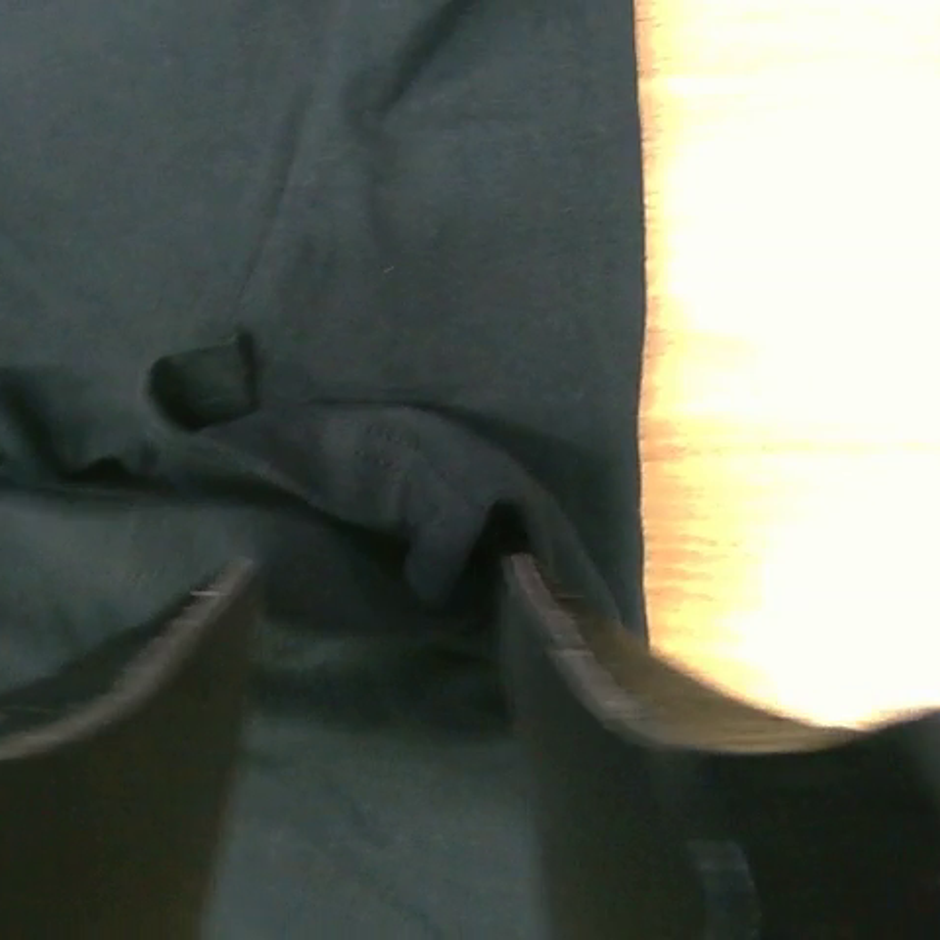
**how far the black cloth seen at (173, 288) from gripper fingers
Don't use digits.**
nine centimetres

